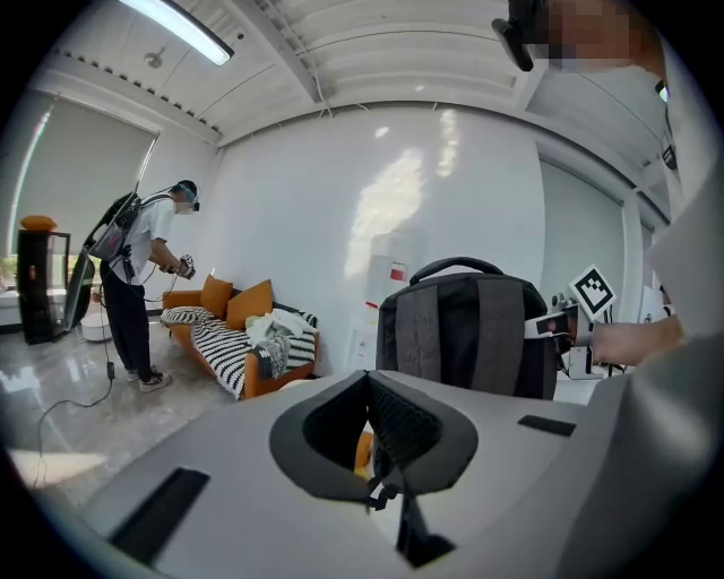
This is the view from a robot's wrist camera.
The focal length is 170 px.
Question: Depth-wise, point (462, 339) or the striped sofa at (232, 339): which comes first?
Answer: point (462, 339)

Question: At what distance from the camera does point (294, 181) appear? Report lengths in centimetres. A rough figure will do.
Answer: 141 cm

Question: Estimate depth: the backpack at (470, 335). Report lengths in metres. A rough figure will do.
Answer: 0.25 m

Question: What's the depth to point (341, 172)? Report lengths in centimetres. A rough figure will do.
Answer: 129 cm

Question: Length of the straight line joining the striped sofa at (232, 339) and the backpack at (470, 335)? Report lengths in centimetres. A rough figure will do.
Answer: 149 cm

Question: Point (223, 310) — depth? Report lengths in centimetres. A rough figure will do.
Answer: 144 cm

